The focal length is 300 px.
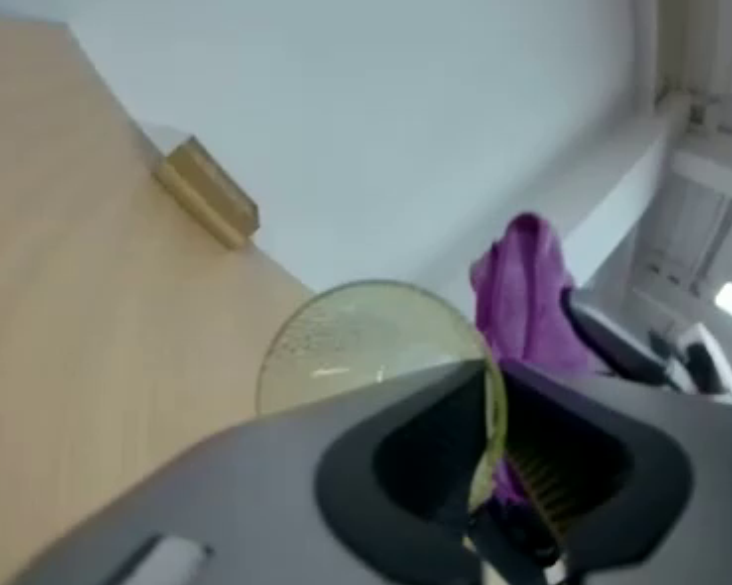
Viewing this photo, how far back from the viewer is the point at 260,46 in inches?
19.19

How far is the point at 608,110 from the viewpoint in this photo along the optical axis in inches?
33.06

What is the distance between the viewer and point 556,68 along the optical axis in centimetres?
66.2

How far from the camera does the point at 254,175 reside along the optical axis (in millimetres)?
668

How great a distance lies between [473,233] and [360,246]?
1.415 ft

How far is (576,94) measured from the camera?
2.467 feet

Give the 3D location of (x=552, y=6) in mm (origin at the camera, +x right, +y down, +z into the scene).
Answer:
(504, -864, 510)

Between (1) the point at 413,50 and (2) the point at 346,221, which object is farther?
(2) the point at 346,221

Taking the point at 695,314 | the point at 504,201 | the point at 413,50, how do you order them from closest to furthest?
the point at 413,50 → the point at 504,201 → the point at 695,314

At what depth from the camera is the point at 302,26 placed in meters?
0.479

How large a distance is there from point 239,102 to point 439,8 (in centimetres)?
51.1

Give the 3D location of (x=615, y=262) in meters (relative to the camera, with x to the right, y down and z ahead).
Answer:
(1.865, -0.133, 1.747)

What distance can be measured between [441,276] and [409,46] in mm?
788

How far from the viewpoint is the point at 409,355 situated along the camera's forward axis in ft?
0.448

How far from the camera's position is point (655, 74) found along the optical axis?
2.130 ft

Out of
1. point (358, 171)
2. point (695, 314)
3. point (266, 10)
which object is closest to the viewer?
point (266, 10)

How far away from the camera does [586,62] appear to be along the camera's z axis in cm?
66.5

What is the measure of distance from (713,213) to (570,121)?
1473 millimetres

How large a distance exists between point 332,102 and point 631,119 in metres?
1.418

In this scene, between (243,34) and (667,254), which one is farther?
(667,254)

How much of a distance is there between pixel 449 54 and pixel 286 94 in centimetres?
41.7

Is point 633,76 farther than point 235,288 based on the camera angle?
Yes

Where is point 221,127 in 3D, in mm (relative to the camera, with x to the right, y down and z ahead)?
(-323, -316, 576)
